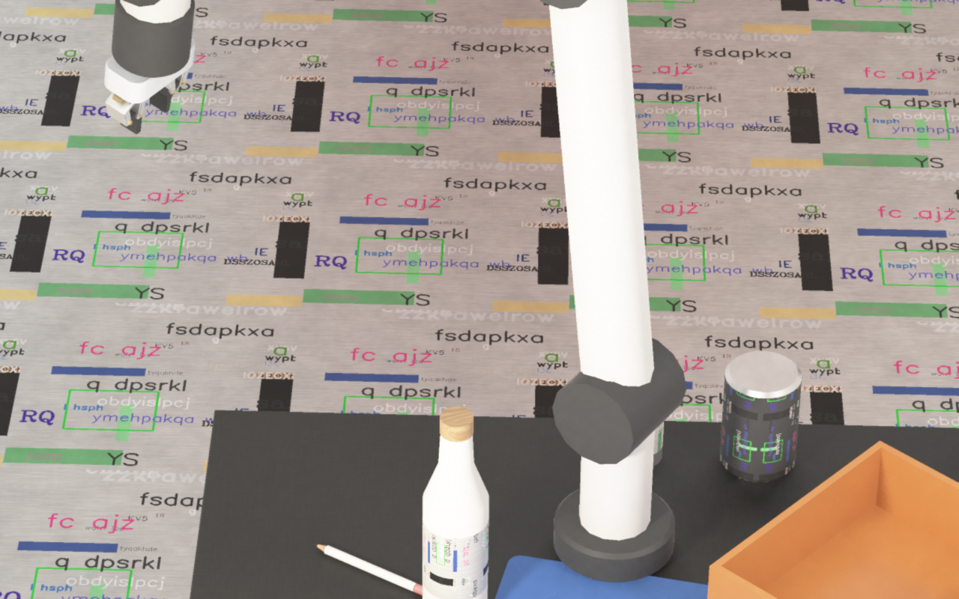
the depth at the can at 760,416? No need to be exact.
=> Roughly 3.6 metres.
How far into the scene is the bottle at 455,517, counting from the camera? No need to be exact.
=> Roughly 3.4 metres.
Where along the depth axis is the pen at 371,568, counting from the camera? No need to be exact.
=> Roughly 3.6 metres.
